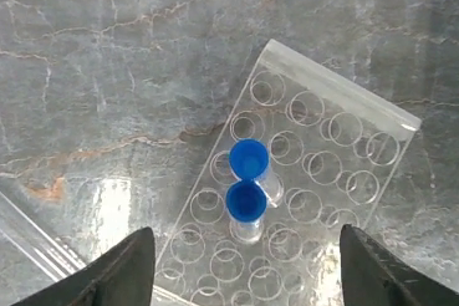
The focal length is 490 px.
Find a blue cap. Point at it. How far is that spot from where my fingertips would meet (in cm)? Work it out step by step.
Where the fingertips would meet: at (247, 240), depth: about 14.9 cm
Blue cap: at (250, 153), depth: about 15.7 cm
Ahead = object depth - fingertip depth = 15.7 - 14.9 = 0.8 cm
Right of the fingertips: about 0.1 cm
Down from the fingertips: about -2.7 cm
Straight-line distance = sqrt(ahead^2 + right^2 + down^2) = sqrt(0.8^2 + 0.1^2 + (-2.7)^2) = 2.8 cm
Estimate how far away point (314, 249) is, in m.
0.248
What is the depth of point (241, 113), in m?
0.238
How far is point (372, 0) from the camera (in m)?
0.240
